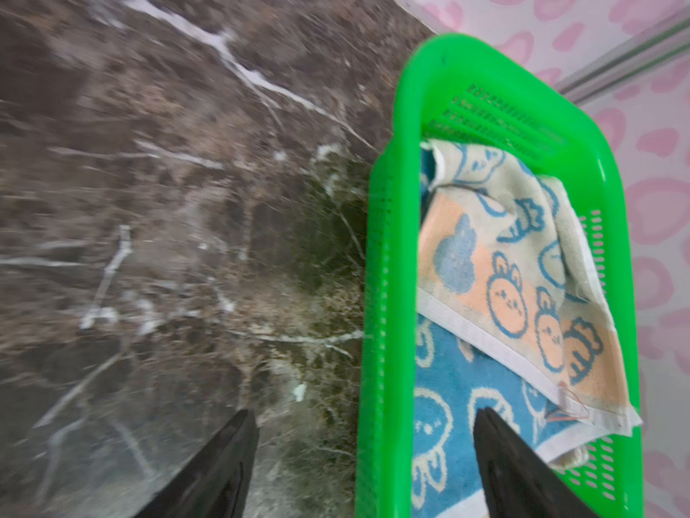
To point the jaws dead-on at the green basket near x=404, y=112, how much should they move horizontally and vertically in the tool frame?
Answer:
Right: 2.3 centimetres, up: 8.4 centimetres
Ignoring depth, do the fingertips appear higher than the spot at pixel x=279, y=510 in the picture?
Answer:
Yes
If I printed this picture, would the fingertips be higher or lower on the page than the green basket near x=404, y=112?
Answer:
Lower
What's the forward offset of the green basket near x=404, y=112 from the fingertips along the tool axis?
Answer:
10.7 centimetres
